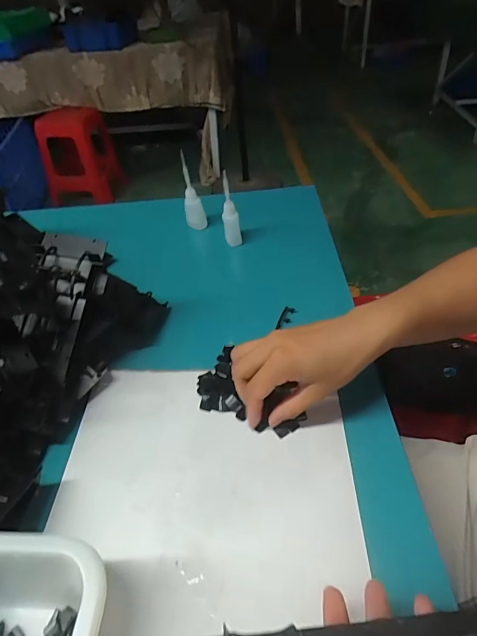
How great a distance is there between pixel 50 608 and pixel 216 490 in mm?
140

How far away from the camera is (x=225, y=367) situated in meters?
0.428

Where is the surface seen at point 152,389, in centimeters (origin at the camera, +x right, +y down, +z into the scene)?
(-9.1, 7.6, 42.2)

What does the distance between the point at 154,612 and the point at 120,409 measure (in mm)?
187

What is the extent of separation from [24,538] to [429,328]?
357 millimetres

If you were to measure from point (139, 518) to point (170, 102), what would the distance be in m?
2.489

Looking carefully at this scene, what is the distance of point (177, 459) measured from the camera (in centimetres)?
36.8

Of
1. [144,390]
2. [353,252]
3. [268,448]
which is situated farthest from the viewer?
[353,252]

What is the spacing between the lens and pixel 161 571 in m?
0.296

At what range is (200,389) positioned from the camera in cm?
41.0

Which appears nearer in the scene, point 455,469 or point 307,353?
point 307,353

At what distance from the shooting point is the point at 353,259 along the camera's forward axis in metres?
1.932

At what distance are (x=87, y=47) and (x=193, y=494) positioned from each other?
8.508ft

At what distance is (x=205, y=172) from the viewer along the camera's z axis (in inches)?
104.35

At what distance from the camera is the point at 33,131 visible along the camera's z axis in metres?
2.263

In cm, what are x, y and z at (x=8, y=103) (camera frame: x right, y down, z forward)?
(-131.8, -122.9, 229.8)

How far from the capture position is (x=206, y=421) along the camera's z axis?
1.272 ft

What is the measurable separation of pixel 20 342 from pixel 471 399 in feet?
1.985

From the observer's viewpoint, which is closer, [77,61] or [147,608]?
[147,608]

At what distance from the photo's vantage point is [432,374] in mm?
618

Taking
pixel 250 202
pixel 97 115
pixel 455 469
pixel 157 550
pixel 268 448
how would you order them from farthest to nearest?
pixel 97 115
pixel 250 202
pixel 455 469
pixel 268 448
pixel 157 550

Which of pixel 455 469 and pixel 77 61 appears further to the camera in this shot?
pixel 77 61

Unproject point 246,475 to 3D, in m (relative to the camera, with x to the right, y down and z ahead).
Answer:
(0.007, 0.136, 0.347)
